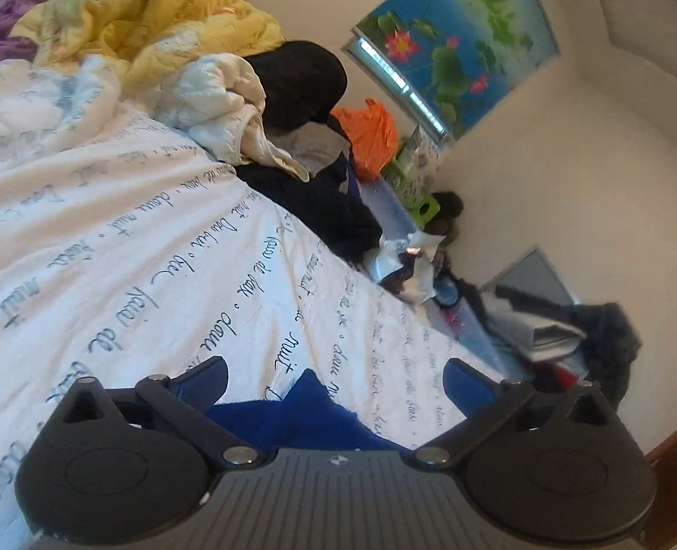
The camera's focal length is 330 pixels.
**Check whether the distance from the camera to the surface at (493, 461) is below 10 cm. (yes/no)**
yes

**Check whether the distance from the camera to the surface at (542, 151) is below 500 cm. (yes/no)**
yes

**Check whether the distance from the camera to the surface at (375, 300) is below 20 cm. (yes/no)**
no

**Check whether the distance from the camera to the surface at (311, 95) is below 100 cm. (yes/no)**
yes

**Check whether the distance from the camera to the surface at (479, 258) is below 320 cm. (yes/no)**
yes

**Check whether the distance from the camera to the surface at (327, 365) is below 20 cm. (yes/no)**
no

